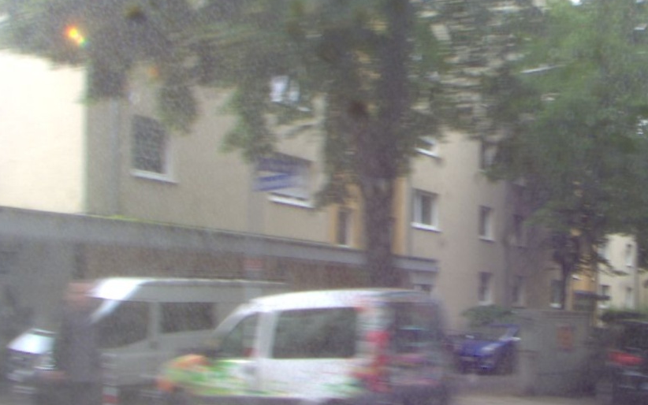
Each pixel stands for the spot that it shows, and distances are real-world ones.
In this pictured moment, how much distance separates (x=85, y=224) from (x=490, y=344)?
1166 cm

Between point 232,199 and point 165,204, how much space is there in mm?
2267

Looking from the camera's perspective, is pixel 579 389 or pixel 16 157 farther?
pixel 16 157

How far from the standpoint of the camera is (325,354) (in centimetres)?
848

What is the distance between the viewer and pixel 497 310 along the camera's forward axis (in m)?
29.7

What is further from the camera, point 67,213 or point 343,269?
point 343,269

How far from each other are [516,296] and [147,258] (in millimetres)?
21416

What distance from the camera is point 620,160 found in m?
18.3

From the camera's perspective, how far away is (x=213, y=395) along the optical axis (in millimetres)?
9579

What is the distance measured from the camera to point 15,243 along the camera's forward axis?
19618 mm

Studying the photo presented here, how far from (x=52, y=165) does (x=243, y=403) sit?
454 inches

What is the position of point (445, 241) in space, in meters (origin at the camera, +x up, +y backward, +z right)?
(-1.44, -30.26, 4.79)

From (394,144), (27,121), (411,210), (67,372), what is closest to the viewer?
(67,372)

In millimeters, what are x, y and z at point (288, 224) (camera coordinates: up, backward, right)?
(-656, -23290, -955)

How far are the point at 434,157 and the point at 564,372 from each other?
16117 mm

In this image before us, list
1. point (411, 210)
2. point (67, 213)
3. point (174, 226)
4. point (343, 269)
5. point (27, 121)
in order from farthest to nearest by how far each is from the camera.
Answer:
1. point (411, 210)
2. point (343, 269)
3. point (27, 121)
4. point (174, 226)
5. point (67, 213)

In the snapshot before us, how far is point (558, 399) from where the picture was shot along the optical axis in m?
13.1

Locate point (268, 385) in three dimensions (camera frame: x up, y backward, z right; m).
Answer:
(-2.04, -9.04, -0.64)

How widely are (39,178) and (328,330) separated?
11.9m

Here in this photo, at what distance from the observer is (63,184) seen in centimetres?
1880

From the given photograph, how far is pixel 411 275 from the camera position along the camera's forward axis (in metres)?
28.1

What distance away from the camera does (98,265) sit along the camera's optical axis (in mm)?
18416

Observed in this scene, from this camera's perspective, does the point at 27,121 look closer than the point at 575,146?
No
